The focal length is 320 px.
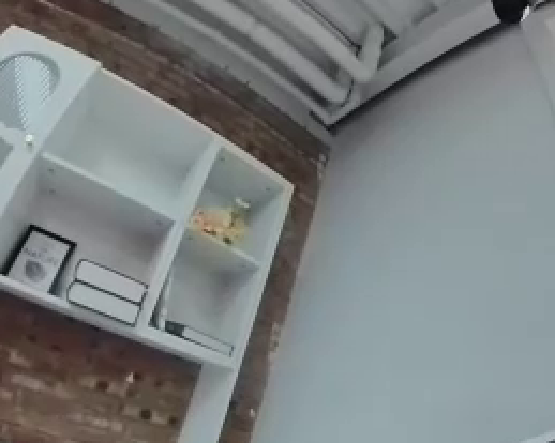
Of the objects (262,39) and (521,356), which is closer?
(521,356)

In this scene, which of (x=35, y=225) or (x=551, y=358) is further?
(x=35, y=225)

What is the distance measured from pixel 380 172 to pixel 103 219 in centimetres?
110.7

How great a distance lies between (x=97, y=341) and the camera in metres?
0.90

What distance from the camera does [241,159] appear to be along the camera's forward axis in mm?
1091

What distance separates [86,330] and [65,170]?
50.3 centimetres

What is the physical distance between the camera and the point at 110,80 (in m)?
0.91

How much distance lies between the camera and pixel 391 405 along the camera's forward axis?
78.5 cm

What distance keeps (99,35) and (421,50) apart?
4.645 ft

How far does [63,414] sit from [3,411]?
18.9 cm

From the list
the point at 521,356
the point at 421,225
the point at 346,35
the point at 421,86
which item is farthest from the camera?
the point at 346,35

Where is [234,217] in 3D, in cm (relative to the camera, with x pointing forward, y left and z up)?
(98.6, 12.7, 1.5)

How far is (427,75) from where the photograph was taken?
1.56 m

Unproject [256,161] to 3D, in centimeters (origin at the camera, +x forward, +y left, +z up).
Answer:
(111.7, 7.0, 20.2)

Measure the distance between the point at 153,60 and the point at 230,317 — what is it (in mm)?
1195

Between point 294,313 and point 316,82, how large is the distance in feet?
3.45

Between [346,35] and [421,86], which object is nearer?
[421,86]

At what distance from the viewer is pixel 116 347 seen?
92.8 cm

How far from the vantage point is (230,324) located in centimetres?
95.7

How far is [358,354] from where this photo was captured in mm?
978

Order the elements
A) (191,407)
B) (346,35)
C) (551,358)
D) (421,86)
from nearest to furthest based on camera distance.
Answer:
1. (551,358)
2. (191,407)
3. (421,86)
4. (346,35)

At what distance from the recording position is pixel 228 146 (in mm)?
1068

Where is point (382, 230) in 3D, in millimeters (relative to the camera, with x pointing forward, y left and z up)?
(1227, -396, -22)
